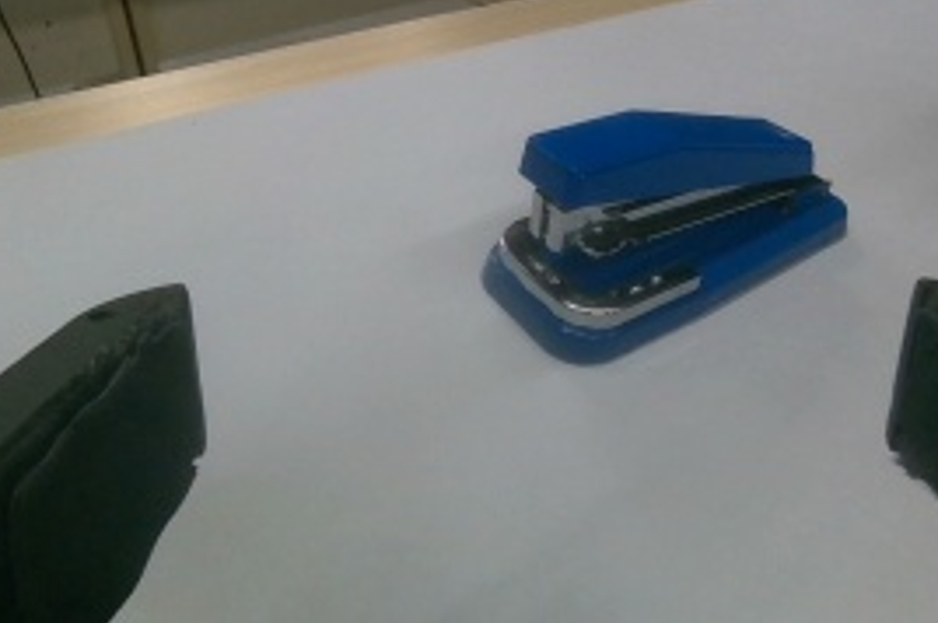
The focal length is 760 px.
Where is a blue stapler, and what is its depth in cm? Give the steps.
Pixel: (684, 204)
Edges: (488, 289), (792, 137)
Size in the image = √((792 - 488)² + (289 - 137)²) = 340 px
Real size ≈ 11.4 cm
Distance = focal length × real size / size in the image = 760 × 11.4 / 340 = 25.5 cm
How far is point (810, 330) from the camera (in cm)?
23.8
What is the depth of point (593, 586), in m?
0.170
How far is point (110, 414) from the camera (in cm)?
7.2
